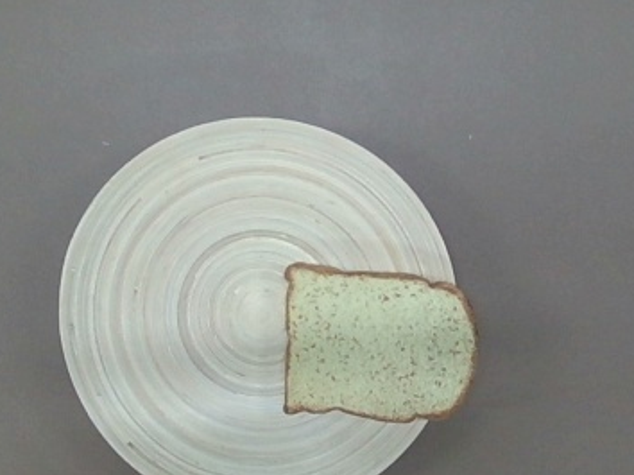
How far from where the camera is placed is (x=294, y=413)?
53.0cm

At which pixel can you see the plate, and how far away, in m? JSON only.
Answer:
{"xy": [178, 321], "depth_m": 0.540}

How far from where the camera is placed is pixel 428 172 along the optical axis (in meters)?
0.544

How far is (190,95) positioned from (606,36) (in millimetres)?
317

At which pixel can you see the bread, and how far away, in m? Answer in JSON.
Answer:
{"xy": [376, 345], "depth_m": 0.508}

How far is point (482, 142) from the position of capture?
541mm

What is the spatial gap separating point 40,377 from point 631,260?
18.95 inches

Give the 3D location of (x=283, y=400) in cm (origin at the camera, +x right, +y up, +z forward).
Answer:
(-2.6, -12.9, 54.1)

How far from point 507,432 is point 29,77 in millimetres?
469

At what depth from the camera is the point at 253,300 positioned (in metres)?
0.543

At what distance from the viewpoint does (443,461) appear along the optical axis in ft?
1.837

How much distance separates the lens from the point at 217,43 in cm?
53.5

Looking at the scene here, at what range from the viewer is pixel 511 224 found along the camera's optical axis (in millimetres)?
545

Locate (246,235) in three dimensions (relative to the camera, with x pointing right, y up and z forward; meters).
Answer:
(-0.054, 0.001, 0.536)

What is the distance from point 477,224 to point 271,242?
0.529ft

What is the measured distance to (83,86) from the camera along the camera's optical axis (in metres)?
0.537
